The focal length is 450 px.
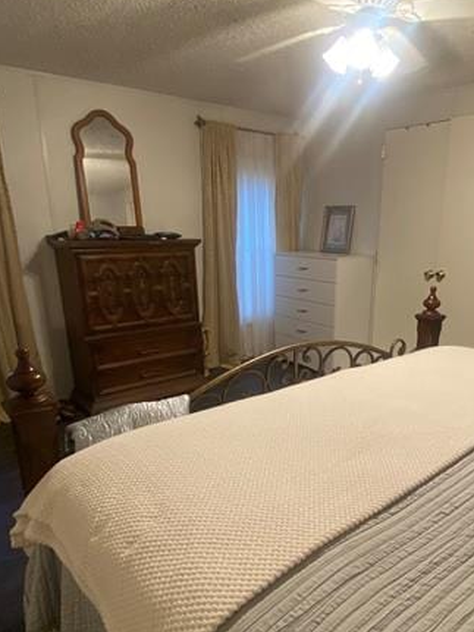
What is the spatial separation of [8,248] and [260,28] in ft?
6.88

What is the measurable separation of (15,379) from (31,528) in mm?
429

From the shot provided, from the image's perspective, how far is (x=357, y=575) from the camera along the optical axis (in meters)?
0.73

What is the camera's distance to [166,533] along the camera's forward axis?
88 cm

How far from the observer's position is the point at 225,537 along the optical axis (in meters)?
0.84

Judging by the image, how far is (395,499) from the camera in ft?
3.02

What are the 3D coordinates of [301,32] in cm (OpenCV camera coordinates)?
(35, -142, 238)

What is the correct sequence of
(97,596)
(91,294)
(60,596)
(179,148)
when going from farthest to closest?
(179,148)
(91,294)
(60,596)
(97,596)

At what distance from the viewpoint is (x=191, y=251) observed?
3539 mm

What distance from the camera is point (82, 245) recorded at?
123 inches

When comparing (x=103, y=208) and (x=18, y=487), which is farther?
(x=103, y=208)

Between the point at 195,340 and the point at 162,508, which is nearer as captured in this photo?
the point at 162,508

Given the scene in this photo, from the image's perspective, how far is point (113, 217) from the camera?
146 inches

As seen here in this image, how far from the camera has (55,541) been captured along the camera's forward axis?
1.10 meters

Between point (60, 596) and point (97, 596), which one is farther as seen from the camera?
point (60, 596)

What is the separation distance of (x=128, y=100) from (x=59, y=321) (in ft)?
5.71

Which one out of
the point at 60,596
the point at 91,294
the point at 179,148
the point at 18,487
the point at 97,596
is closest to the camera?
the point at 97,596

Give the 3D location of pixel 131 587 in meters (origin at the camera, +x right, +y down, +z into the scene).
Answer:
(-0.19, 0.50, 0.81)

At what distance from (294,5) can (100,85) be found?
6.32ft

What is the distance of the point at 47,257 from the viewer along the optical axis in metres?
3.53

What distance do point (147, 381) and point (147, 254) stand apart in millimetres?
944

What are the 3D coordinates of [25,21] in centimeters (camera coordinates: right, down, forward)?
(-98, -140, 246)

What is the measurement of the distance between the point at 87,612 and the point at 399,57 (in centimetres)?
260
